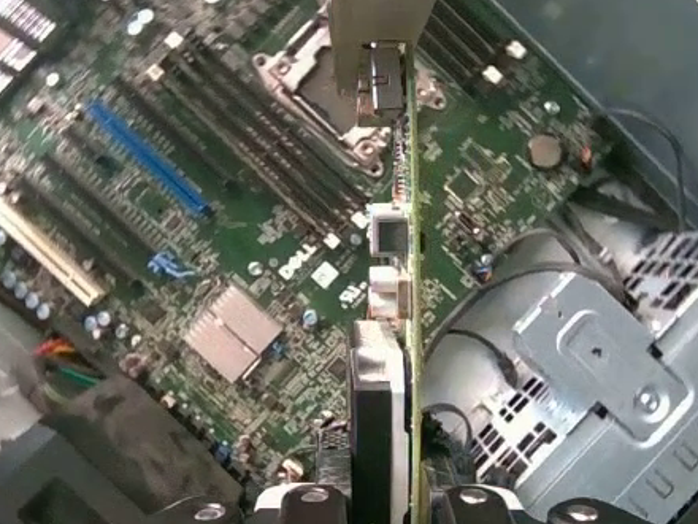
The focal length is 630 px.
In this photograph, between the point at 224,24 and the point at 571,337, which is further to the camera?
the point at 224,24

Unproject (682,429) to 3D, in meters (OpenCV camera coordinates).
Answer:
(0.165, 0.082, 0.305)

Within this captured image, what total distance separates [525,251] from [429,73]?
0.12 m

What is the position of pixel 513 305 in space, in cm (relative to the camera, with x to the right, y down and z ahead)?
(10.3, 2.7, 39.0)

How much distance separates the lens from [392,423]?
12.8cm

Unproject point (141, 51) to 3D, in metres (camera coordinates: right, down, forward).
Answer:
(-0.124, -0.126, 0.372)

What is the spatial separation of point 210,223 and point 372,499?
274mm

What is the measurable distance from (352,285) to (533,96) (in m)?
0.16

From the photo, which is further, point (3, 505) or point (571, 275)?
point (571, 275)

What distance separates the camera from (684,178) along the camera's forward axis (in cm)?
36.4

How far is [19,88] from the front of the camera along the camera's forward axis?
37.2 cm

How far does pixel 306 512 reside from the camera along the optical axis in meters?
0.10

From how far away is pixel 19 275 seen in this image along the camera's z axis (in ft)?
1.22

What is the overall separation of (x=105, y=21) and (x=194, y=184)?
0.365 feet

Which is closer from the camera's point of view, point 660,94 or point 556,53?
point 660,94

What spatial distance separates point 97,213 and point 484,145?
23.6 cm

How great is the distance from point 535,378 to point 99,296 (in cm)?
26.8

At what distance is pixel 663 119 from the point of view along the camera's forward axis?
1.095 feet

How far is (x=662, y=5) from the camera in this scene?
0.27 m

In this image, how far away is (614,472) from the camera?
0.998ft

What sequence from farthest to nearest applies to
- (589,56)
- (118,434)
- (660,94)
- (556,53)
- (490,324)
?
1. (490,324)
2. (556,53)
3. (589,56)
4. (660,94)
5. (118,434)

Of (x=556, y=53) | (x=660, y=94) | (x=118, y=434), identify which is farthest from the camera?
(x=556, y=53)

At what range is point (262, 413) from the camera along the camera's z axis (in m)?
0.38
